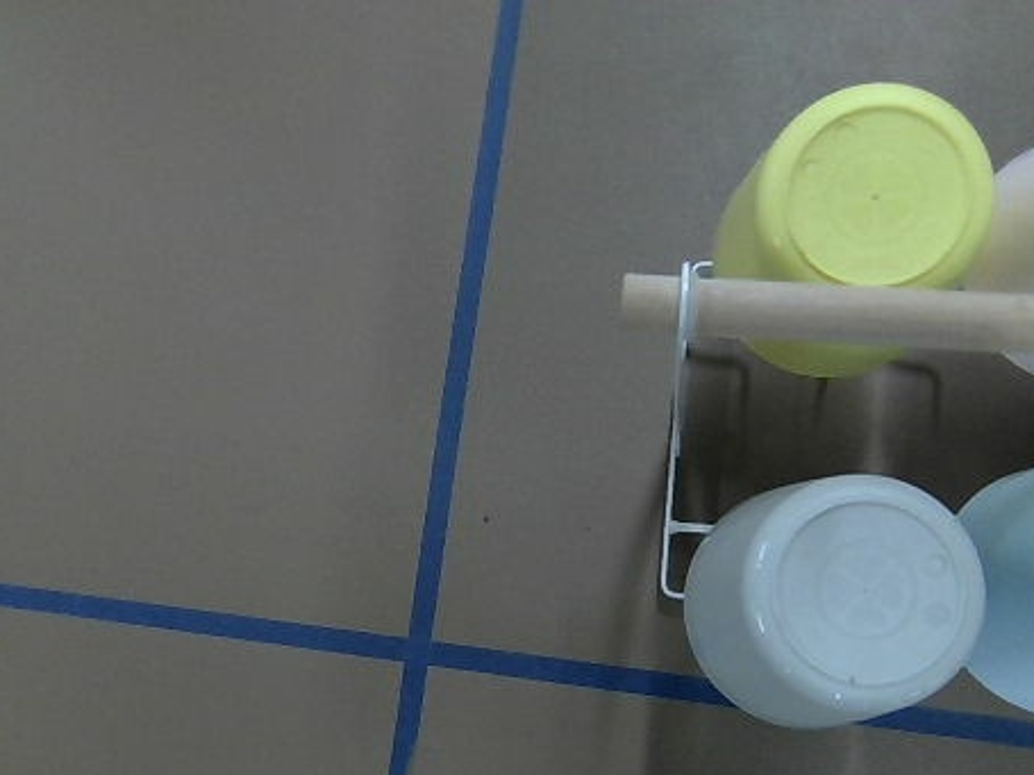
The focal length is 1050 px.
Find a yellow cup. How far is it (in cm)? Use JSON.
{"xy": [869, 192], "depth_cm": 25.7}
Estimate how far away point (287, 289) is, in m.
0.45
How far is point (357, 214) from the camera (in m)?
0.45
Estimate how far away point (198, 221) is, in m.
0.46
